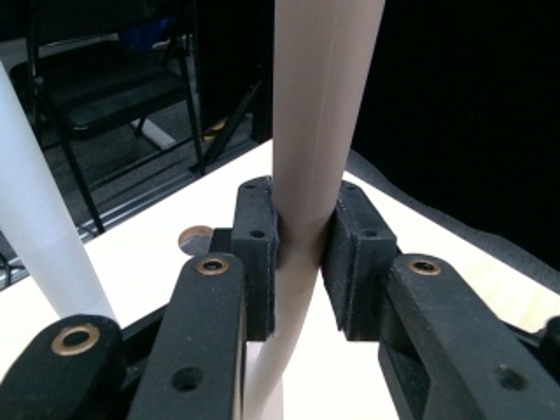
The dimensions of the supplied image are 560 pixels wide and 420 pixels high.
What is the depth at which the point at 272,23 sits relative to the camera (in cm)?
131.8

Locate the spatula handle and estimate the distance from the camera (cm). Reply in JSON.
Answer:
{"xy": [321, 132], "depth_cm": 7.6}

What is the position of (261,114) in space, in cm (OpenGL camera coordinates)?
(-7.6, 39.2, -156.3)

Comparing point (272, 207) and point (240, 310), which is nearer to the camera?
point (240, 310)

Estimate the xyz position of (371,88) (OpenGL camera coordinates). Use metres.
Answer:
(0.338, 0.449, -1.408)

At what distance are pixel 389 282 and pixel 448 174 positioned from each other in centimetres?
139.4

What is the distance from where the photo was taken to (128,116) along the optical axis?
1086mm

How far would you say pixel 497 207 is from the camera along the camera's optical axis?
1268 mm

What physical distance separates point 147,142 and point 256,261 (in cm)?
168.0

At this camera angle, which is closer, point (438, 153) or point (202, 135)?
point (438, 153)

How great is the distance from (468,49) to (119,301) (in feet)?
3.769

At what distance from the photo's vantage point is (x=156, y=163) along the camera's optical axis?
1533mm

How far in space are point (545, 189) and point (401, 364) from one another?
4.277 feet

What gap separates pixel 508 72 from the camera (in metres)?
1.053

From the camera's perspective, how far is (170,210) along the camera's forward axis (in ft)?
1.600

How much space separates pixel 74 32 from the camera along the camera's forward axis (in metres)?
0.862

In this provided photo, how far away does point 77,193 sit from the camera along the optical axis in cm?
135.4

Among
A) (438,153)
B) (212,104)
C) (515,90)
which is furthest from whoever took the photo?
(212,104)
